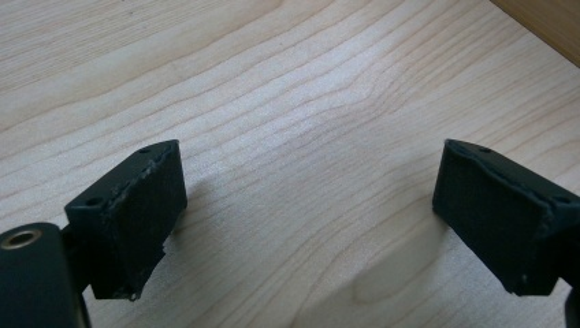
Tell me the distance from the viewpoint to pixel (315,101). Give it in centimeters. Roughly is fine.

It's 11 cm away.

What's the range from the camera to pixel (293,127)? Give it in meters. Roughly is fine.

Around 0.11 m.

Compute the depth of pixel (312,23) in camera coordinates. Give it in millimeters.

131 mm or so.

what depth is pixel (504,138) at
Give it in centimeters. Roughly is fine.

I'd say 11 cm.

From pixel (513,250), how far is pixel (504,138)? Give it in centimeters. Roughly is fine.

The distance is about 6 cm.

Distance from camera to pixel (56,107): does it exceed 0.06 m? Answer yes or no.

Yes

